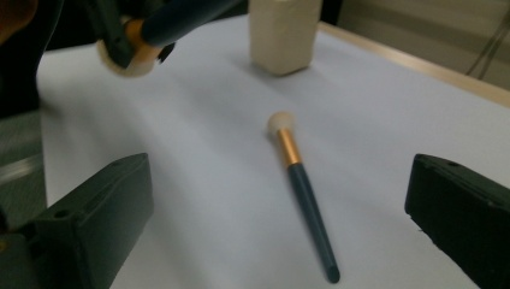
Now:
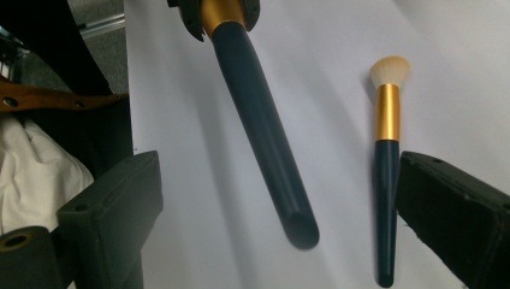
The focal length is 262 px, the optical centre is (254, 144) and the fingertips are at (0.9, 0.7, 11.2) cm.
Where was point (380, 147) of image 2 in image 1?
[292, 170]
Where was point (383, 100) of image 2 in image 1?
[281, 139]
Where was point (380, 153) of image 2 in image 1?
[293, 174]
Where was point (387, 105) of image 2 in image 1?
[286, 141]
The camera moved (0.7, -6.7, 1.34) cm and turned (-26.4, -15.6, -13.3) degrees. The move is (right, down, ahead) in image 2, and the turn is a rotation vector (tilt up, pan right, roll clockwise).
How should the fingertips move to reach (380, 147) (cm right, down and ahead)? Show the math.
In image 1: (292, 170)
Lens distortion: small
Corrected for the turn = (292, 170) rotated by (26.4, 15.6, 13.3) degrees = (382, 61)
Parallax in y = 61 - 147 = -86 px
Pixels from centre = 61 - 144 = -83 px
Depth = (focal length · move down - pixels from centre · move ahead) / parallax = (262 · (-6.7) - (-83) · 1.34) / (-86) = (-1755.4 - (-111.22)) / (-86) = -1644.18 / (-86) = 19.1 cm
Right of the camera = (x - centre x) · depth / focal length = (380 - 254) · 19.1 / 262 = 9.2 cm
Down from the camera = (y - centre y) · depth / focal length = (147 - 144) · 19.1 / 262 = 0.2 cm
From the fingertips = (right, down, depth) - fingertips = (9.2, 0.2, 19.1) - (0.9, 0.7, 11.2) = (8.3, -0.5, 7.9) cm
Between the fingers? no
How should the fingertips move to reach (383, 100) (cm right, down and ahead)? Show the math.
In image 1: (281, 139)
Lens distortion: small
Corrected for the turn = (281, 139) rotated by (26.4, 15.6, 13.3) degrees = (383, 20)
Parallax in y = 20 - 100 = -80 px
Pixels from centre = 20 - 144 = -124 px
Depth = (focal length · move down - pixels from centre · move ahead) / parallax = (262 · (-6.7) - (-124) · 1.34) / (-80) = (-1755.4 - (-166.16)) / (-80) = -1589.24 / (-80) = 19.9 cm
Right of the camera = (x - centre x) · depth / focal length = (383 - 254) · 19.9 / 262 = 9.8 cm
Down from the camera = (y - centre y) · depth / focal length = (100 - 144) · 19.9 / 262 = -3.3 cm
From the fingertips = (right, down, depth) - fingertips = (9.8, -3.3, 19.9) - (0.9, 0.7, 11.2) = (8.9, -4.0, 8.7) cm
Between the fingers? no
